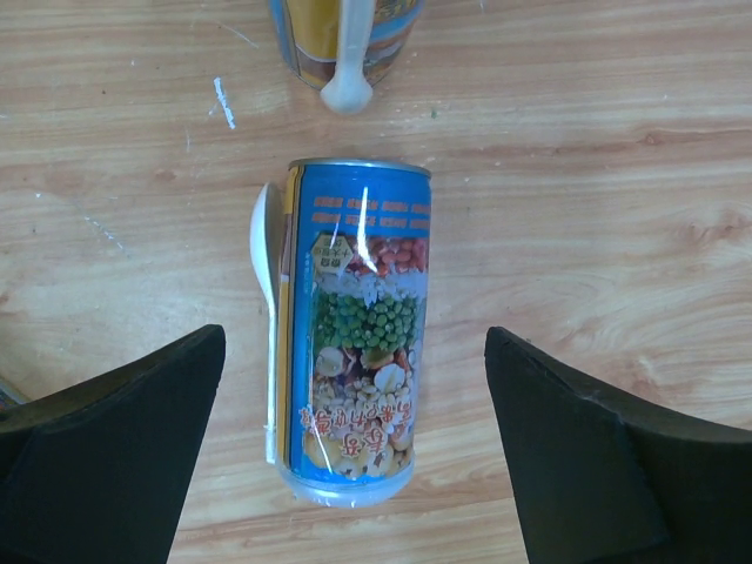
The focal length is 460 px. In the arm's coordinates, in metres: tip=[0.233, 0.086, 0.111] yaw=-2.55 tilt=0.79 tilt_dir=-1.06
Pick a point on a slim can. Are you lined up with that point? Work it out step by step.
Slim can: pixel (354, 281)
Going straight down, the gripper lands at: (349, 319)
Offset right in the image: about 0.003 m
Offset up in the image: about 0.016 m
Image right, in the arm's axes = (cos(yaw), sin(yaw)) = (cos(-2.55), sin(-2.55)) = (-0.830, -0.558)
Image up, in the arm's axes = (-sin(yaw), cos(yaw)) = (0.558, -0.830)
Move = offset right * image right + offset up * image up = 0.003 * (-0.830, -0.558) + 0.016 * (0.558, -0.830) = (0.006, -0.015) m
New position = tip + move = (0.233, 0.086) + (0.006, -0.015) = (0.239, 0.071) m
Distance to move = sqrt(0.006^2 + (-0.015)^2) = 0.016 m
Lined up (within 0.02 m)? 0.016 < 0.02, so yes
